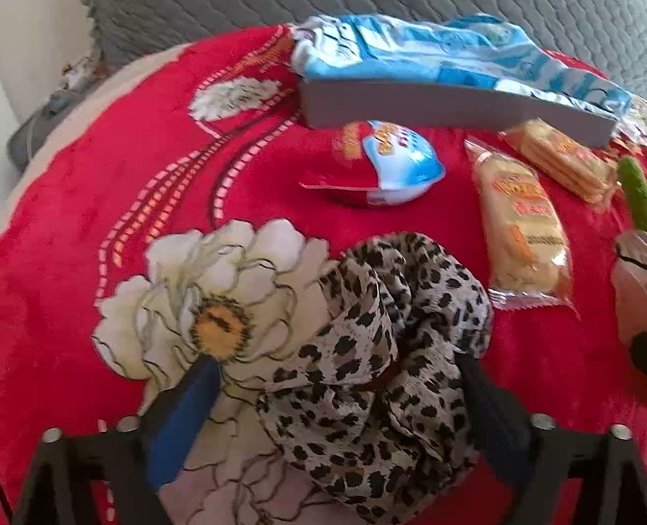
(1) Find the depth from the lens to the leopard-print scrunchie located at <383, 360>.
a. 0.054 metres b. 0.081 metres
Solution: b.
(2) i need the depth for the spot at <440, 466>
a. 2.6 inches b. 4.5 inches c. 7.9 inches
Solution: a.
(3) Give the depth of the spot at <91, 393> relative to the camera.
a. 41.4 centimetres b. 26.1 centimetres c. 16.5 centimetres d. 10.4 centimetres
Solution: d.
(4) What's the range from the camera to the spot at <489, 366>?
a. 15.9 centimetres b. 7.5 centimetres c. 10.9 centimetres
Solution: c.
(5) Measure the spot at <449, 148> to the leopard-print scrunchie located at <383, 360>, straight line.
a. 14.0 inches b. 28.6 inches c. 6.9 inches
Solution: c.
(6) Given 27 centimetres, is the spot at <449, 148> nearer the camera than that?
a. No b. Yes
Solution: b.
